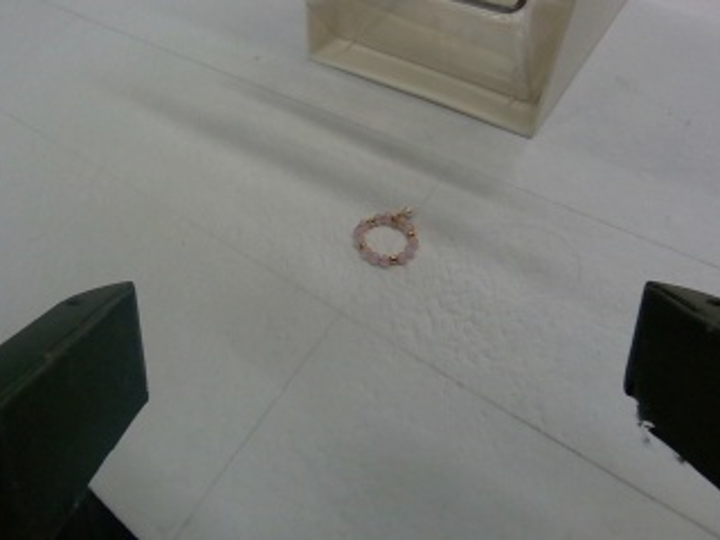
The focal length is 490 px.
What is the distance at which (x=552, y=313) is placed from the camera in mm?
192

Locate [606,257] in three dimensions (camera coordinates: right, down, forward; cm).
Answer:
(10.0, -0.5, 20.2)

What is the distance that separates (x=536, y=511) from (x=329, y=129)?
194mm

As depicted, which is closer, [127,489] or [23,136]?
[127,489]

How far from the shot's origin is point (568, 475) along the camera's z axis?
6.47 inches

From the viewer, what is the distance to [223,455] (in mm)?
179

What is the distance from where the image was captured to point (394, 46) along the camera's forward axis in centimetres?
27.3

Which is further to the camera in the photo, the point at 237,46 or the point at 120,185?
the point at 237,46

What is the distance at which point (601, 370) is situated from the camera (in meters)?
0.180

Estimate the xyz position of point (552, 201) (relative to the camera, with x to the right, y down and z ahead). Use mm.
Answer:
(84, -30, 218)

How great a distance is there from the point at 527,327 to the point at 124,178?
213mm

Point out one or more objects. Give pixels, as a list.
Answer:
- bead ring (385, 237)

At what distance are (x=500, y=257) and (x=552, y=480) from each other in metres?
0.086

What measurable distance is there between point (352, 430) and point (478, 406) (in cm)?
4.6

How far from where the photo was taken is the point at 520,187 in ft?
0.733

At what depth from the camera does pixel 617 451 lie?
6.55 inches

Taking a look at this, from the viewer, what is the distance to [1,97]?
0.306 m

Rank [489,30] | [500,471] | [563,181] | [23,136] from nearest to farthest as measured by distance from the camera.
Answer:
[500,471]
[563,181]
[489,30]
[23,136]
